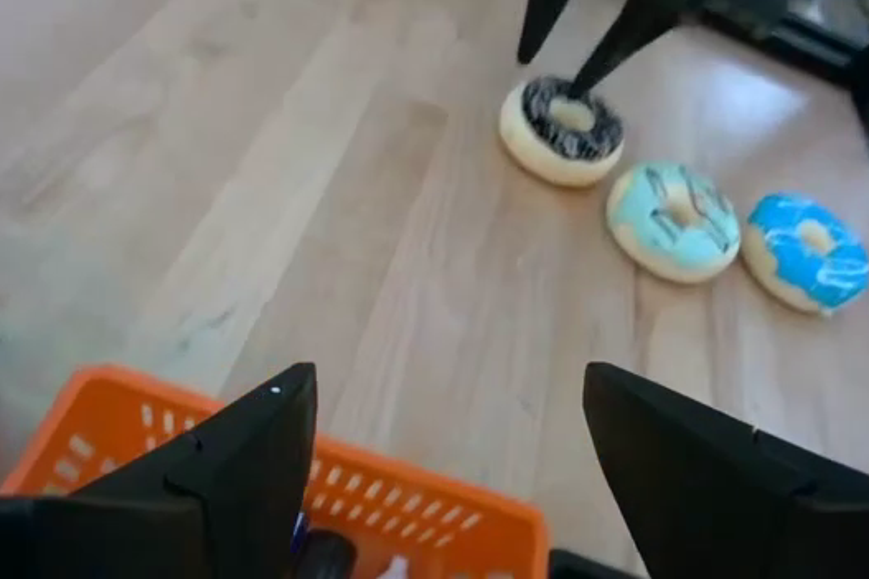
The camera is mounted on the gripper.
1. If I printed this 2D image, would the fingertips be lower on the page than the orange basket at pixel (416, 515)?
Nope.
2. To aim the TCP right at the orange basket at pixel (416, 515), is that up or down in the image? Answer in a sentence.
In the wrist camera image, pointing straight at the orange basket requires the gripper to move down.
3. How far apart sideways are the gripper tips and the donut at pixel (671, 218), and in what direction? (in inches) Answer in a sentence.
Taken left-right from the claw, the donut at pixel (671, 218) is located 5.8 in to the right.
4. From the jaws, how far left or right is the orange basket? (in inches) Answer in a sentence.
Relative to the jaws, the side-to-side position of the orange basket is 0.2 in to the left.
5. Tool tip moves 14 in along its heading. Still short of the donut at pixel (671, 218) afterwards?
nope
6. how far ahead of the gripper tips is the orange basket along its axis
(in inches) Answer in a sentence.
The approach depth from the fingertips to the orange basket is about 2.1 in.
